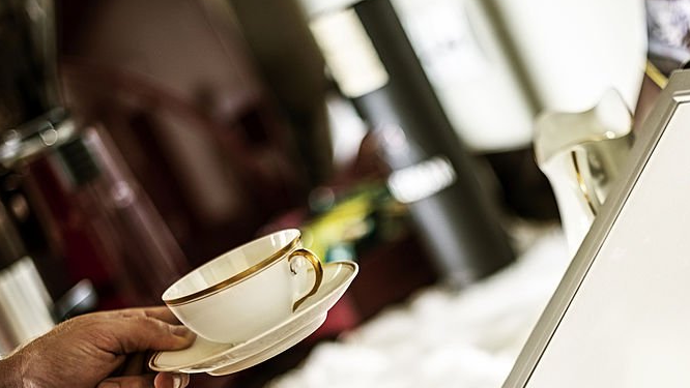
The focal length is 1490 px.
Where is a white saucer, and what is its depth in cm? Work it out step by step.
Location: (266, 339)
Edge pixels: (159, 371), (355, 274)
Size in pixels = √((355 - 159)² + (371 - 274)²) = 219 px
Actual size ≈ 14.0 cm
Distance = focal length · actual size / size in pixels = 1490 · 14.0 / 219 = 95.3 cm
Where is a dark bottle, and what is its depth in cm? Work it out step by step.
Location: (415, 140)
Edge pixels: (347, 8), (485, 275)
Size in pixels = √((485 - 347)² + (275 - 8)²) = 301 px
Actual size ≈ 30.2 cm
Distance = focal length · actual size / size in pixels = 1490 · 30.2 / 301 = 149.5 cm
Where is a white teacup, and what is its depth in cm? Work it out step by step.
Location: (246, 289)
Edge pixels: (177, 319), (318, 259)
Size in pixels = √((318 - 177)² + (319 - 259)²) = 153 px
Actual size ≈ 9.7 cm
Distance = focal length · actual size / size in pixels = 1490 · 9.7 / 153 = 94.5 cm
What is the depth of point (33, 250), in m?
1.40
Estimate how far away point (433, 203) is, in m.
1.51
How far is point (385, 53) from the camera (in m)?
1.47
